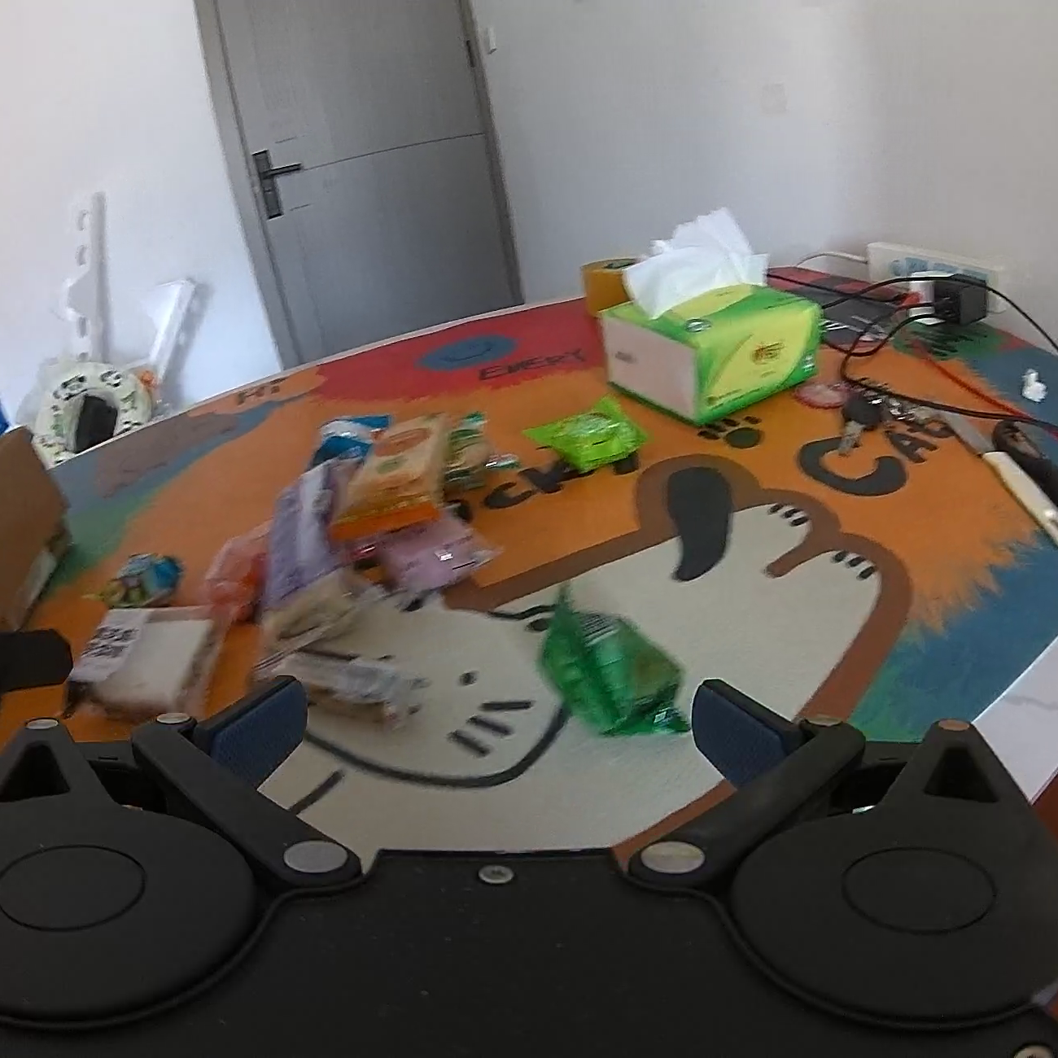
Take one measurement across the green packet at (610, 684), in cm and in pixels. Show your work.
Real size ≈ 3.3 cm
Edge pixels: (587, 725), (640, 632)
Size in the image = sqrt((640 - 587)^2 + (725 - 632)^2) = 107 px
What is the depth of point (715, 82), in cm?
75.0
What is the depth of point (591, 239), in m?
1.407
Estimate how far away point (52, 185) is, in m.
1.315
